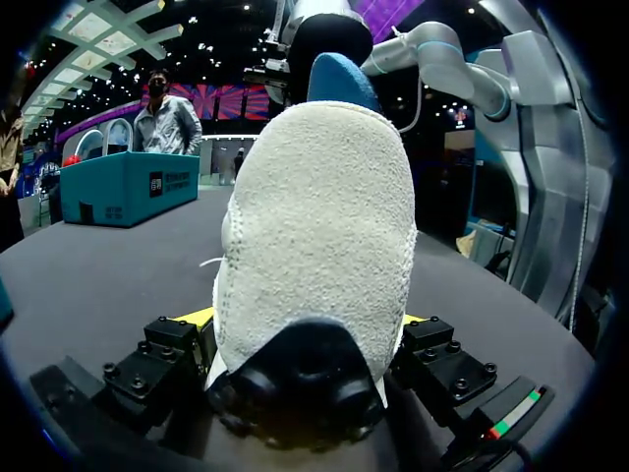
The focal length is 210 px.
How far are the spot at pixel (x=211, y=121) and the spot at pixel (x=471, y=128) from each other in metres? 5.99 m.
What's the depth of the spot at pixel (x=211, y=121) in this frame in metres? 4.43 m.
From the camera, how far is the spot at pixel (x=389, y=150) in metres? 0.06 m.
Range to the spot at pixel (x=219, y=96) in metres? 4.24 m.
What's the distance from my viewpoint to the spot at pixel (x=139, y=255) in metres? 0.20 m.
